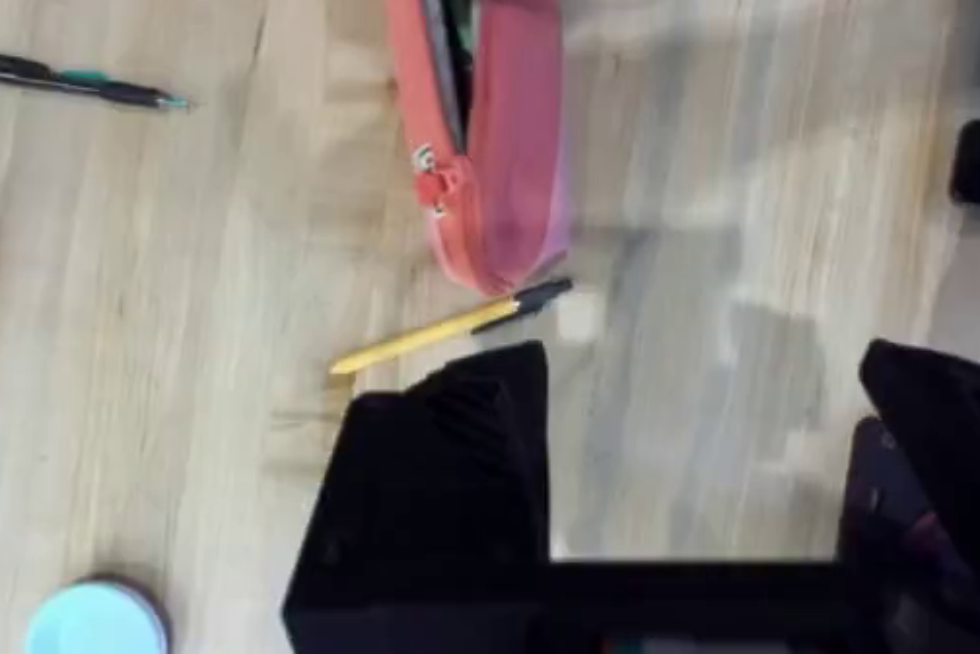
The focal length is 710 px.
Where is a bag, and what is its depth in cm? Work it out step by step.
Position in the image: (475, 30)
Edges: (406, 125), (561, 117)
Size in the image = sqrt((561 - 406)**2 + (125 - 117)**2) = 155 px
Real size ~ 7.7 cm
Distance = focal length * real size / size in the image = 710 * 7.7 / 155 = 35.3 cm
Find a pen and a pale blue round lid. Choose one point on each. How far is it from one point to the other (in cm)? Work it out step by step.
Pen: pixel (525, 302), depth ~ 40.3 cm
Pale blue round lid: pixel (98, 617), depth ~ 40.6 cm
Gap across the image ~ 30.5 cm
Depth gap = 40.6 - 40.3 = 0.3 cm
Straight-line distance = sqrt(gap across the image**2 + depth gap**2) = sqrt(30.5**2 + 0.3**2) = 30.5 cm
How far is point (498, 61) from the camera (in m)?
0.324
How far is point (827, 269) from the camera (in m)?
0.401
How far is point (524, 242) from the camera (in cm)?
36.3
